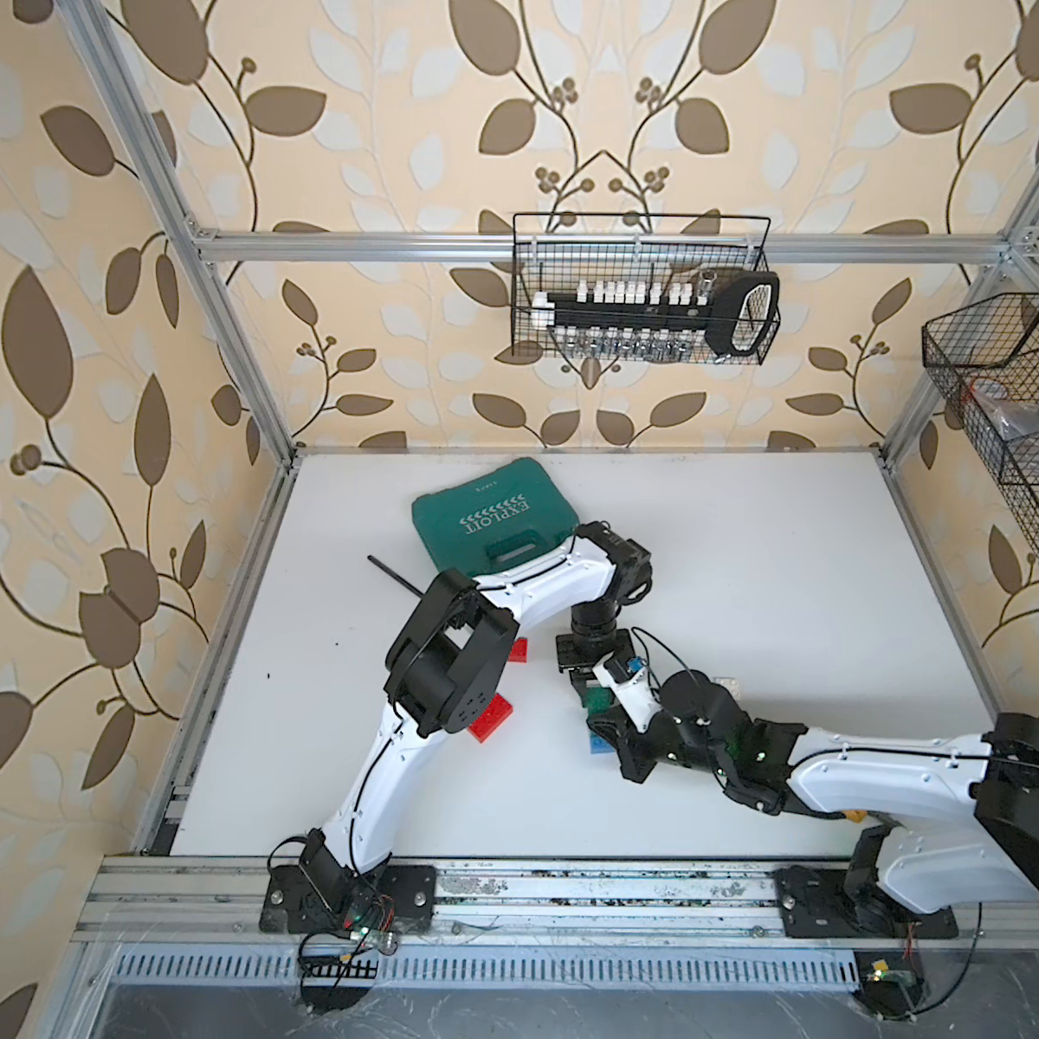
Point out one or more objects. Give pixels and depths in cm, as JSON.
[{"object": "black allen key", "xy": [415, 590], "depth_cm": 103.5}]
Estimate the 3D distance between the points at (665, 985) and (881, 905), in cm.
25.1
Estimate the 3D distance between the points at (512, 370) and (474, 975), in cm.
86.3
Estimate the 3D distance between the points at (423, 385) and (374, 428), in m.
0.15
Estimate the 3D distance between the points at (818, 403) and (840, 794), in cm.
78.6
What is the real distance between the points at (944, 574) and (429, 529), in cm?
89.2
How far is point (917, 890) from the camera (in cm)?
60.4
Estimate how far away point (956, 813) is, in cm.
48.6
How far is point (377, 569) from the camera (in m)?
1.06
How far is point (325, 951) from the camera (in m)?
0.74
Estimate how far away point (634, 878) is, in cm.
77.8
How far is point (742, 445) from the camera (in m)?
1.25
